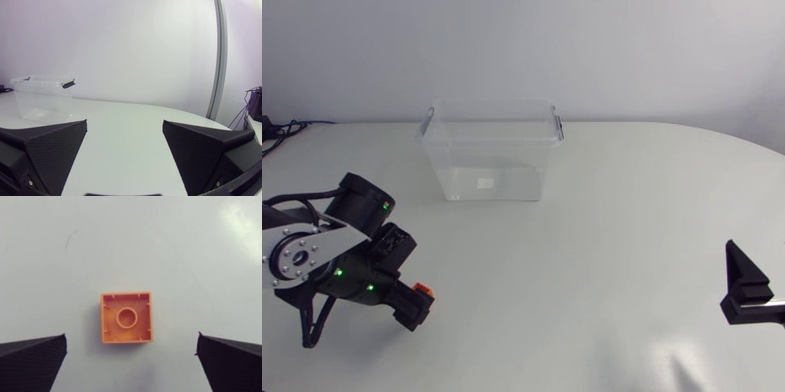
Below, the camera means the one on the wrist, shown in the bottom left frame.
the orange duplo brick near <125, 316> width across: 3 centimetres
the orange duplo brick near <125, 316> range from camera: 13 centimetres
